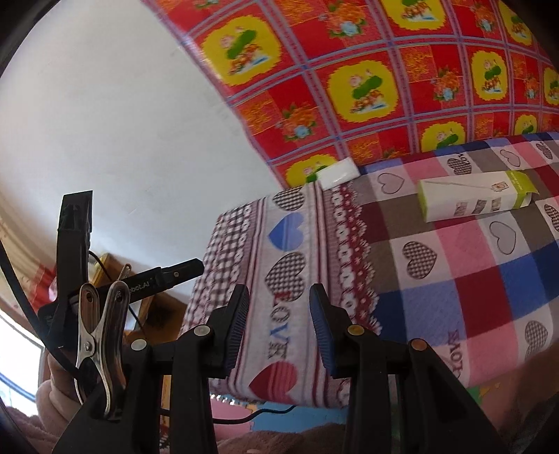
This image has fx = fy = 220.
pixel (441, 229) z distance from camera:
0.25m
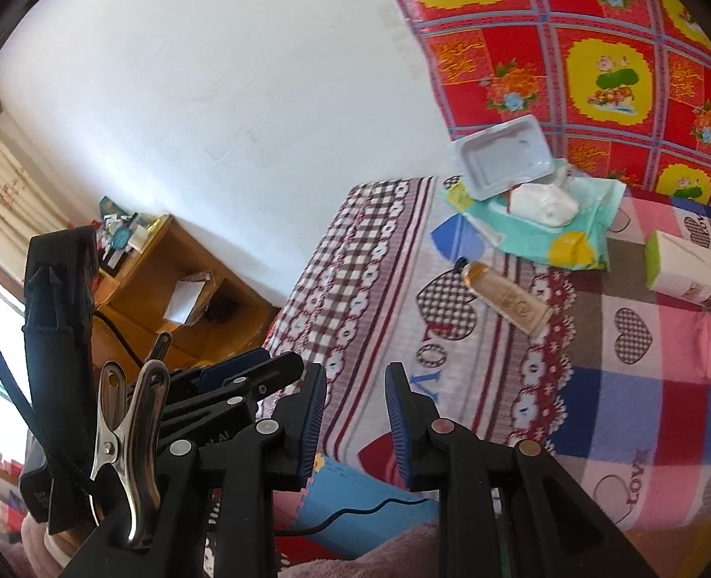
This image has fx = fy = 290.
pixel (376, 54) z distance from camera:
0.27m
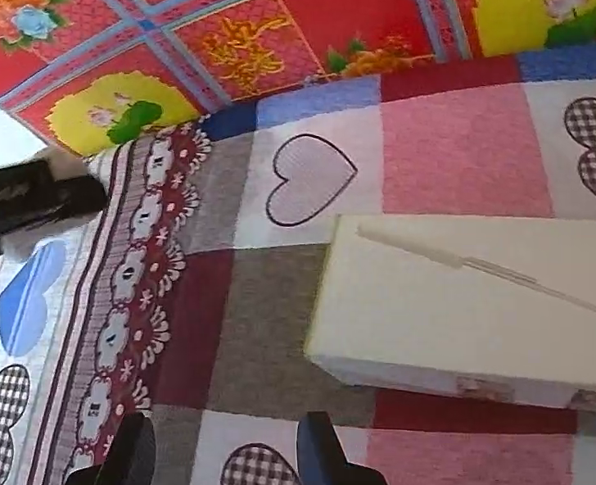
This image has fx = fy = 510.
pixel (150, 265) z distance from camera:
0.27m
